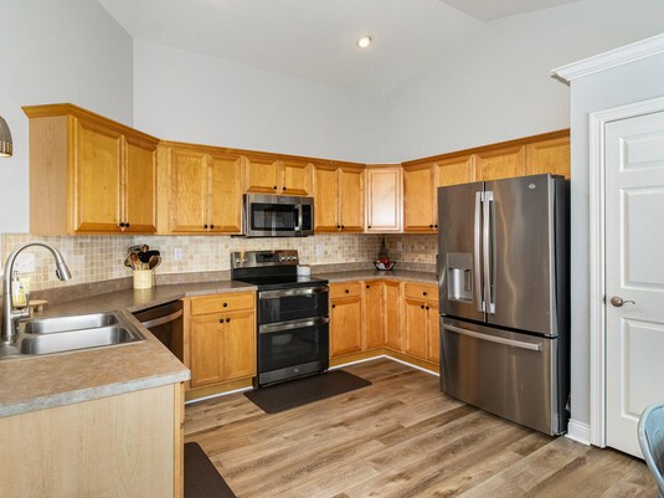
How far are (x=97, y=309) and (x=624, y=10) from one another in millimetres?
4419

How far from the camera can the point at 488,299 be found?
3.15 m

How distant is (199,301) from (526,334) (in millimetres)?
2514

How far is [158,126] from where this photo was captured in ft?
11.9

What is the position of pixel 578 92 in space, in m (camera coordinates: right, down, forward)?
(1.65, -1.05, 2.81)

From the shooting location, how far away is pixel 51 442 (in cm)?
122

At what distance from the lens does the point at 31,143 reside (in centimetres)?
253

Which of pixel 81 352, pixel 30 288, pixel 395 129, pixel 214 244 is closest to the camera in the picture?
pixel 81 352

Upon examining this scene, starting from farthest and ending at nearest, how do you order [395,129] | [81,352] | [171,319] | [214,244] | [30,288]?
[395,129], [214,244], [171,319], [30,288], [81,352]

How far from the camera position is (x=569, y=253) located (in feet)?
9.77

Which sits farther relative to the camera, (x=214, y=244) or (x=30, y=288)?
(x=214, y=244)

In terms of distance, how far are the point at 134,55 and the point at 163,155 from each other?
0.96 metres

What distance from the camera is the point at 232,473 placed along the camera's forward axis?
2374 millimetres

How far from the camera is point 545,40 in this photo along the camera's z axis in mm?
3760

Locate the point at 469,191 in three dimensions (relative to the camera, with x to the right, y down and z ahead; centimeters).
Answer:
(108, -45, 326)

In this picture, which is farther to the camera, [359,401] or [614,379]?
[359,401]

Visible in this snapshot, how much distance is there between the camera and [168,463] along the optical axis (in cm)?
141

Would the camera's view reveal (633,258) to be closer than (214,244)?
Yes

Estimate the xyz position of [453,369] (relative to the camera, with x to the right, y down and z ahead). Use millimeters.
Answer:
(1011, 1007, 3471)

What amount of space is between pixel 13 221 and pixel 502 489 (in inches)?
131

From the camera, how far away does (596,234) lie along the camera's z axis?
272cm

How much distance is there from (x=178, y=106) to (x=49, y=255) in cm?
181

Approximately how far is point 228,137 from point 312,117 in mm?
1097
